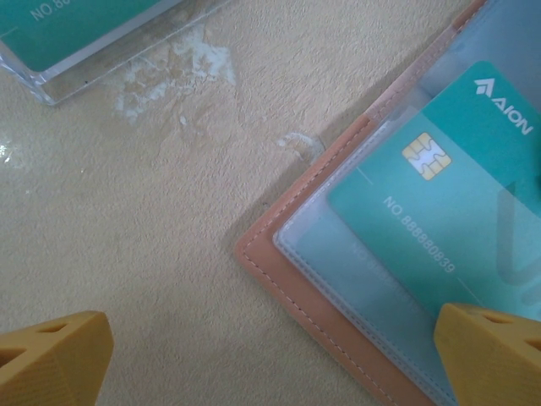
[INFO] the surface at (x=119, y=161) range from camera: 109 mm.
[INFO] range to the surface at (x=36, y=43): 97 mm.
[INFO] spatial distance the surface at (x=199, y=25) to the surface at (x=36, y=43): 50 mm.
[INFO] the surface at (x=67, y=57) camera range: 103 mm.
